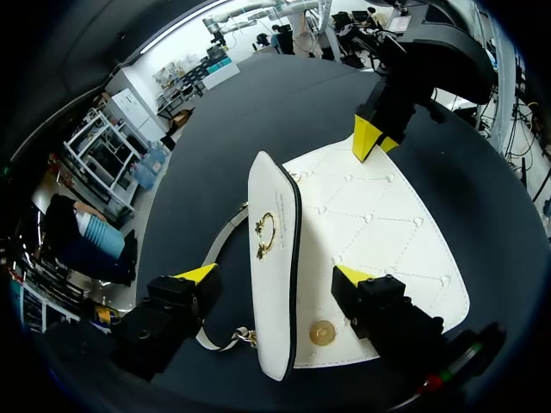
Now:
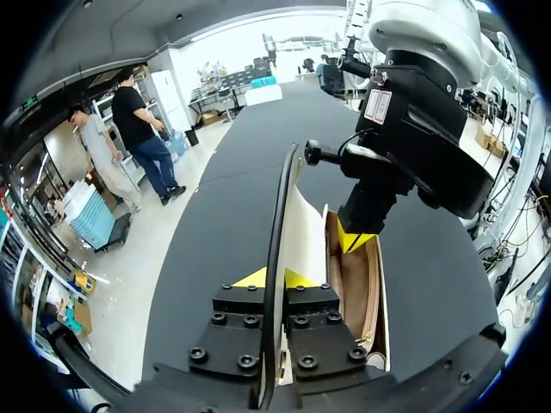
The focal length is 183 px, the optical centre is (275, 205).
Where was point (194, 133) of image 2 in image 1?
[170, 138]
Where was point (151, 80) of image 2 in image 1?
[113, 103]
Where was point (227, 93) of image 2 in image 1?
[191, 90]
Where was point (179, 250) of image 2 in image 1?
[154, 232]
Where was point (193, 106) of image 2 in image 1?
[162, 113]
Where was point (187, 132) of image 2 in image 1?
[163, 140]
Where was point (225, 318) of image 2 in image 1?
on the gripper
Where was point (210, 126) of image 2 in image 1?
[184, 126]
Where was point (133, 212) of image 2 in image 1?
[133, 231]
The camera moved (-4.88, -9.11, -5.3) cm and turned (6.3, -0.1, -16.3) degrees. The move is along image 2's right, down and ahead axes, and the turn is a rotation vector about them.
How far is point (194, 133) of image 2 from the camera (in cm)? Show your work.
Match in image 1: (170, 138)
Lens distortion: too large to triangulate
Estimated depth ≈ 363.2 cm
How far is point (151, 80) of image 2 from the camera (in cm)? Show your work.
Match in image 1: (113, 103)
Lens distortion: too large to triangulate
Estimated depth ≈ 307.2 cm
